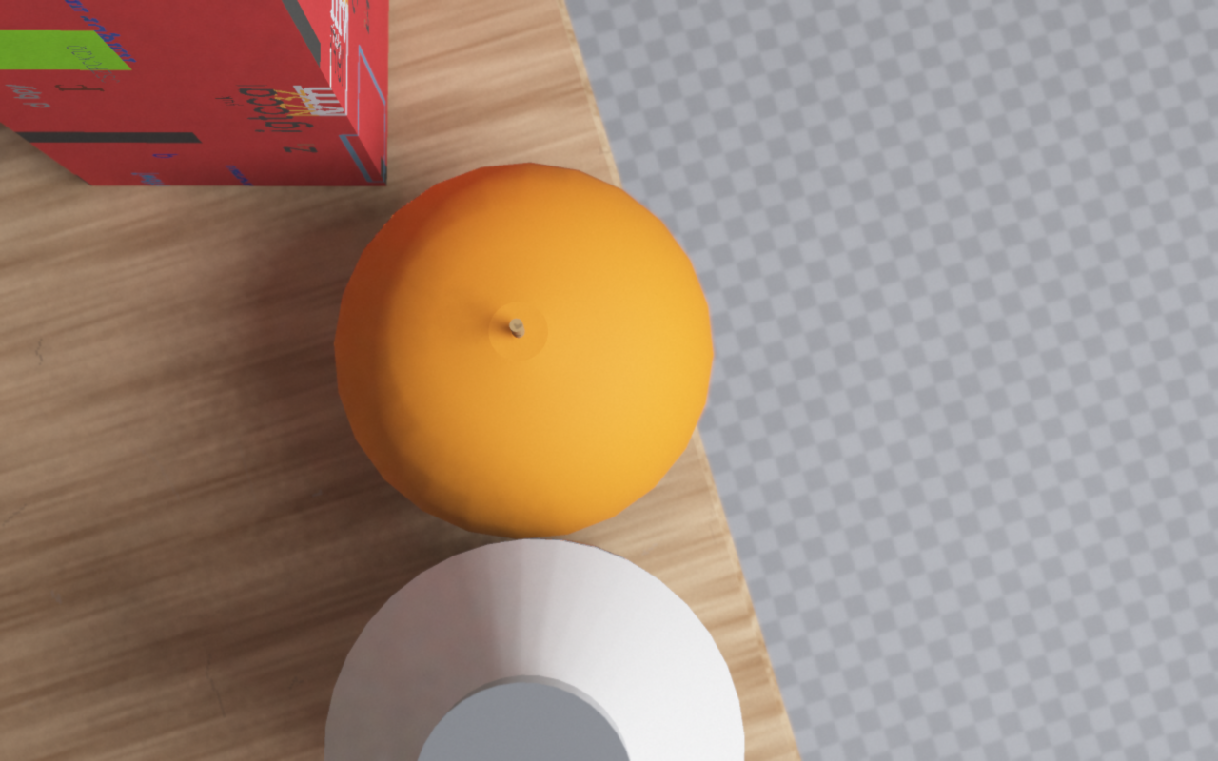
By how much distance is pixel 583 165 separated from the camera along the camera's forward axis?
41.4 centimetres

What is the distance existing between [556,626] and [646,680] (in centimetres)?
1.6

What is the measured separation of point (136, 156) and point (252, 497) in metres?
0.082

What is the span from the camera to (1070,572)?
47.66 inches

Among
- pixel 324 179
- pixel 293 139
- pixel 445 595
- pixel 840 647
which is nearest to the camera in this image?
pixel 445 595

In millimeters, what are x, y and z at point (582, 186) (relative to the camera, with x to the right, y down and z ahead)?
(-5, -39, 356)

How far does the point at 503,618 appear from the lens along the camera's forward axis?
0.889 ft

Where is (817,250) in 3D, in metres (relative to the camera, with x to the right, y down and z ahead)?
(0.145, -0.090, 1.228)

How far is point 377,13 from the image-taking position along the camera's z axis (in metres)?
0.393

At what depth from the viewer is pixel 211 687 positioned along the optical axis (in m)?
0.402

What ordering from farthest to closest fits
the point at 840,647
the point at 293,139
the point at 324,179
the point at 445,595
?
the point at 840,647, the point at 324,179, the point at 293,139, the point at 445,595

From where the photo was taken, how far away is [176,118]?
345 millimetres

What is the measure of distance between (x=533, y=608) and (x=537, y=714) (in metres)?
0.037

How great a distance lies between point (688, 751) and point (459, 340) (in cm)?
10.1

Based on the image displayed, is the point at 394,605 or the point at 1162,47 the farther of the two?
the point at 1162,47

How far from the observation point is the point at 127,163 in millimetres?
386

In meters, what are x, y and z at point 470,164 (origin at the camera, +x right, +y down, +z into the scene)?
(-0.032, -0.051, 0.414)

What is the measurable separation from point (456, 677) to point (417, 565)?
14.4 centimetres

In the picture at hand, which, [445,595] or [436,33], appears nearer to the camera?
[445,595]

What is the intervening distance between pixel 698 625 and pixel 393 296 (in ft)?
0.320

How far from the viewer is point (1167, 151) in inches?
48.71

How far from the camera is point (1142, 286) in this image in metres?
1.229

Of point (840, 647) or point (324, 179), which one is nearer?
point (324, 179)
